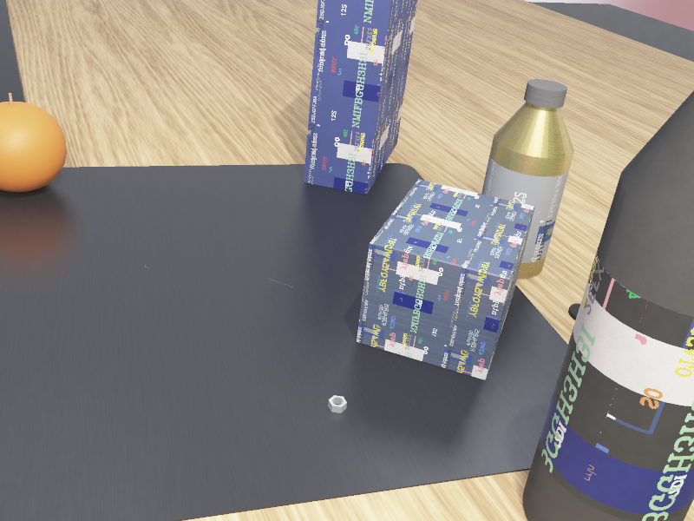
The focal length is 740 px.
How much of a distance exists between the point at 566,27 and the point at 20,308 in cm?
139.3

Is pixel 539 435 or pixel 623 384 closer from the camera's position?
pixel 623 384

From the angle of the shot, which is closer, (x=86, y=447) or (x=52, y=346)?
(x=86, y=447)

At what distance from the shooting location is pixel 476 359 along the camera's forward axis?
476mm

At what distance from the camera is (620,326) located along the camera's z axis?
0.999 ft

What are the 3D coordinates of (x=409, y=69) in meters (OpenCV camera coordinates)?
(0.098, -0.299, 1.151)

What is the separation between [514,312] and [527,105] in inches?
6.19

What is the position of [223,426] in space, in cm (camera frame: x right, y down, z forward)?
(-7.0, 9.5, 42.0)

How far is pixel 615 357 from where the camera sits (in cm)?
31.0

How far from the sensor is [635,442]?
31.8 centimetres

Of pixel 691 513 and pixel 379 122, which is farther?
pixel 379 122

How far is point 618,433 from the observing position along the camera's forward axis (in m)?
0.320

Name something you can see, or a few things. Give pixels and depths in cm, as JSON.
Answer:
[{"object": "bottle", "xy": [533, 165], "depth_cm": 55.5}, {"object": "box", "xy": [443, 277], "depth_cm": 45.8}, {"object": "nut", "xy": [339, 406], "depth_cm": 43.7}]

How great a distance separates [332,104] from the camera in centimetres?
68.2

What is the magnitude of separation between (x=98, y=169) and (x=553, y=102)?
423mm

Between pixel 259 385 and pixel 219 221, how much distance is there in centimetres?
22.1

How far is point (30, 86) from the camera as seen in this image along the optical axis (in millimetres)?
898

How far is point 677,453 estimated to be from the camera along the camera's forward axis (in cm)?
31.7
